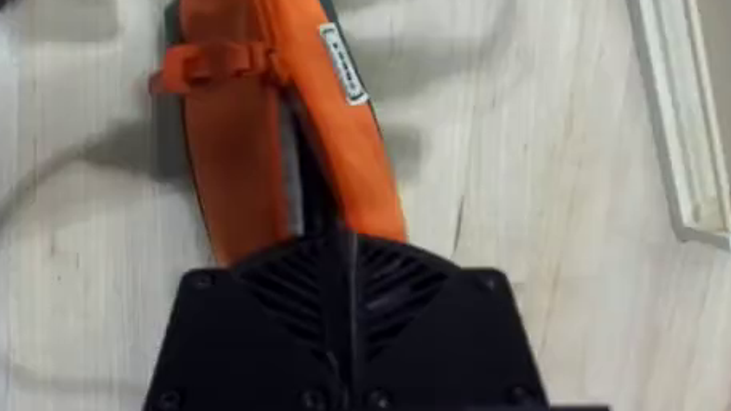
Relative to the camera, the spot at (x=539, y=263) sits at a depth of 350 millimeters.
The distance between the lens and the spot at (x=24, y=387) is 290 millimeters.
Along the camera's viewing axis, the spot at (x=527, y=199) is 341 millimeters out.
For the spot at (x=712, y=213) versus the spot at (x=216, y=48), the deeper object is the spot at (x=712, y=213).
